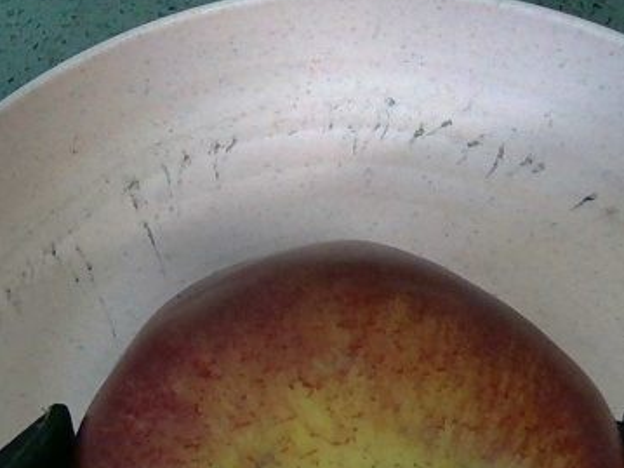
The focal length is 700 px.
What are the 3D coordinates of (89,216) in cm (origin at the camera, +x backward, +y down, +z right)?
(-15.7, -0.4, -5.1)

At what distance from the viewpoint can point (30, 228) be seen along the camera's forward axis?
0.153 meters

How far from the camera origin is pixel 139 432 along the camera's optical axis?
7.4 cm

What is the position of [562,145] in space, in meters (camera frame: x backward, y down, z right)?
(-0.158, -0.019, 0.055)

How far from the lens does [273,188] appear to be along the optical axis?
0.163 metres

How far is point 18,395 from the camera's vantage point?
0.469ft

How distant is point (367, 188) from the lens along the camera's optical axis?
16.3 cm

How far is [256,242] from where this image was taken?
0.520 feet

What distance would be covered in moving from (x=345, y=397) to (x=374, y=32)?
0.107 m

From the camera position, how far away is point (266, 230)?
16.0 cm

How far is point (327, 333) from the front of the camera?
2.95 inches

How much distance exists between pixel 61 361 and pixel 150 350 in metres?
0.073

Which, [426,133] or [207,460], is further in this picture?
[426,133]

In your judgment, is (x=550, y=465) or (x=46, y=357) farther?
(x=46, y=357)

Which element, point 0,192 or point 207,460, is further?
point 0,192

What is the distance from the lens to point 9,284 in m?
0.150

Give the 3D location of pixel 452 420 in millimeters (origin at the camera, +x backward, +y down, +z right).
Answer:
(-71, 19, 14)

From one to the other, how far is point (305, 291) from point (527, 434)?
2.8 centimetres

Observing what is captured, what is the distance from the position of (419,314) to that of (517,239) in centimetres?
8.7

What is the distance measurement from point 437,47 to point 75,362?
105mm
